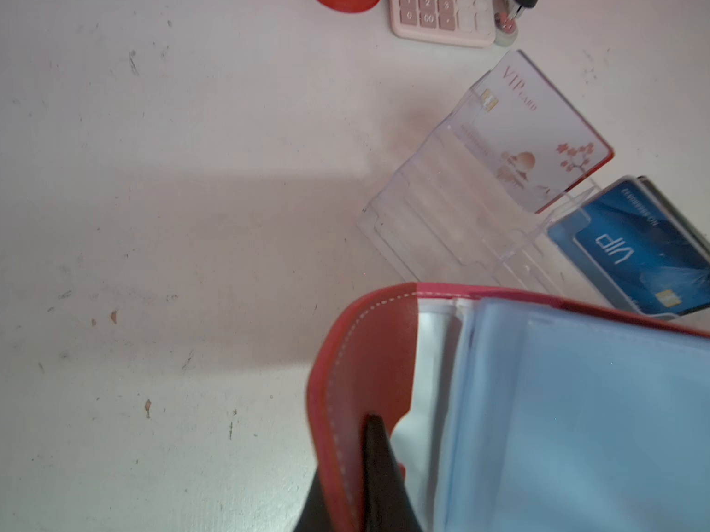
**Question:** Guess how far the surface at (358, 140) is from the lens. (in inches)
**Answer:** About 11.3 inches

**Question:** Guess how far the surface at (102, 52) is from the lens. (in inches)
**Answer:** About 10.1 inches

**Question:** Guess how far the surface at (33, 379) is from the lens. (in inches)
**Answer:** About 7.8 inches

**Question:** Guess how far the surface at (158, 500) is from the lens. (in inches)
**Answer:** About 7.8 inches

**Question:** Guess how far the surface at (512, 147) is from the lens. (in inches)
**Answer:** About 8.2 inches

**Question:** Guess how far the surface at (163, 222) is from the lens. (in inches)
**Answer:** About 9.3 inches

**Question:** Let me know whether the surface at (624, 292) is farther from the camera than 20 inches. Reply YES or NO.
**Answer:** NO

